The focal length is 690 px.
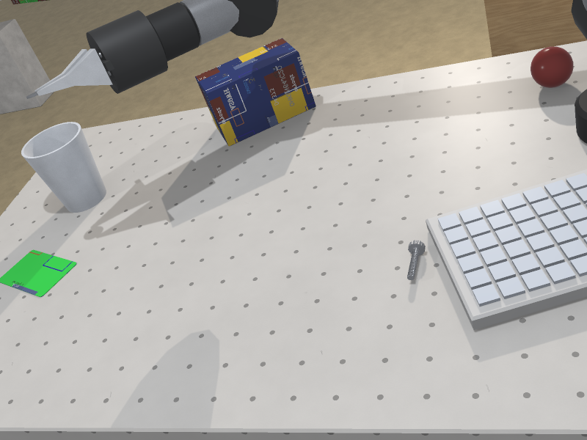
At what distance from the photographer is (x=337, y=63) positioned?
9.570 feet

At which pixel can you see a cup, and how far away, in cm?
(66,166), 79.7 cm

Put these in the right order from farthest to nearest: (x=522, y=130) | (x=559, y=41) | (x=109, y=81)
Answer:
(x=559, y=41) > (x=522, y=130) > (x=109, y=81)

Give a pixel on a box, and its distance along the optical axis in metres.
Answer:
(256, 91), 0.833 metres

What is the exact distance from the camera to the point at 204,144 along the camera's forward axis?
88.3 centimetres

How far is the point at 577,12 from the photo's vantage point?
60.4 cm

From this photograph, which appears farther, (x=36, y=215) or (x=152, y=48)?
(x=36, y=215)

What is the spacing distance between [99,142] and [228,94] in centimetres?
25.6

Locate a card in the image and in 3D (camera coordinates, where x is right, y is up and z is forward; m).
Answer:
[37, 273], at (-0.282, -0.059, 0.763)

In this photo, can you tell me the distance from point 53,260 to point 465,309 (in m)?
0.467

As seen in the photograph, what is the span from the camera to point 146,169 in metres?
0.877

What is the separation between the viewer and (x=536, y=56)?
0.729 meters

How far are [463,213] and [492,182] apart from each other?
0.222 feet

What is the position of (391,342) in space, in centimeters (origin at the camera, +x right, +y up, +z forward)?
(7.6, -9.4, 53.6)

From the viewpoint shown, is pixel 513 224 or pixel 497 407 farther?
pixel 513 224

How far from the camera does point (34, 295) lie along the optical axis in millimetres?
732

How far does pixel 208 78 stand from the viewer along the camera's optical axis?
0.845 m

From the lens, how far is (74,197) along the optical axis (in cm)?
82.6

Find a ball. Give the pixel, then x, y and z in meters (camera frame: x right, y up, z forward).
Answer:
(552, 67), at (0.267, 0.158, 0.715)

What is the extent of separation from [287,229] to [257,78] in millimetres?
226

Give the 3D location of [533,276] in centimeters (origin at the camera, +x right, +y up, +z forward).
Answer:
(18.1, -4.3, 52.2)
